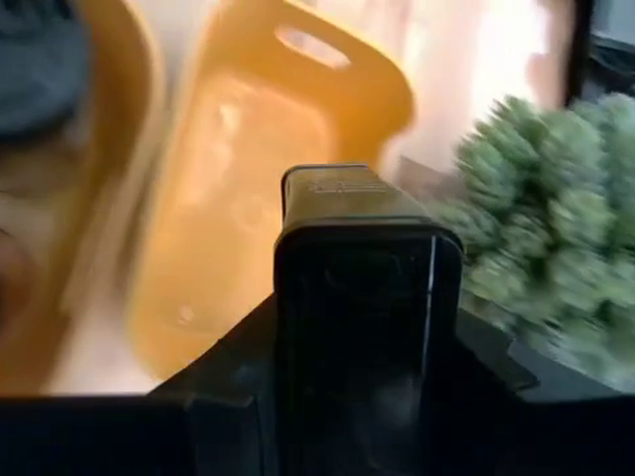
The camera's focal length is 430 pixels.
1. Taking pixel x=527, y=314 as the closer one, how much farther is pixel x=213, y=113?
Pixel x=213, y=113 is farther by 1.4 inches.
2. Between pixel x=151, y=232 and pixel x=252, y=181, how far is it?
Somewhere around 2.5 inches.
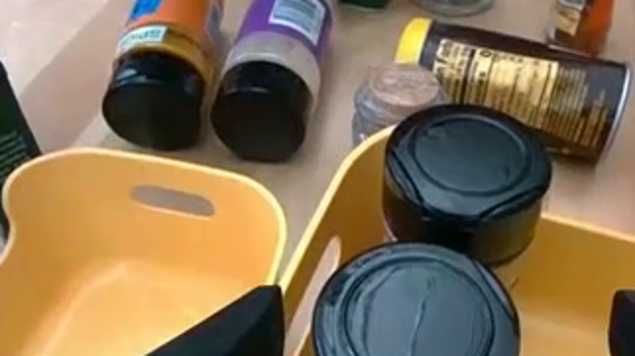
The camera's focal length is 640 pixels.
3. Taking pixel x=278, y=290 as the closer one, how much farther is pixel x=443, y=42?
Pixel x=443, y=42 is farther by 7.7 inches.
4. Between pixel x=553, y=144 and pixel x=54, y=168, how far is it?
Somewhere around 8.5 inches.
